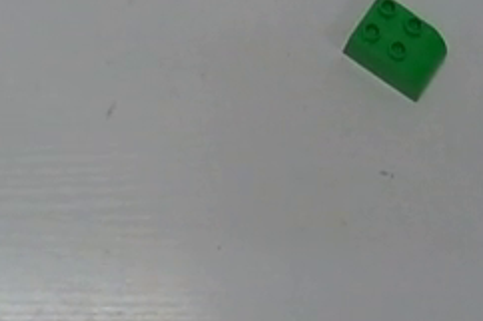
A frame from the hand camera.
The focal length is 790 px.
Q1. Teleop here, how wide is the green lego at column 394, row 44 so I can set the jaws in millimetres? Leave out the unit.
A1. 45

Q2. Tell me how far into the scene the green lego at column 394, row 44 sits, measured from the camera. Measure in millimetres. Leave out the unit.
A2. 395

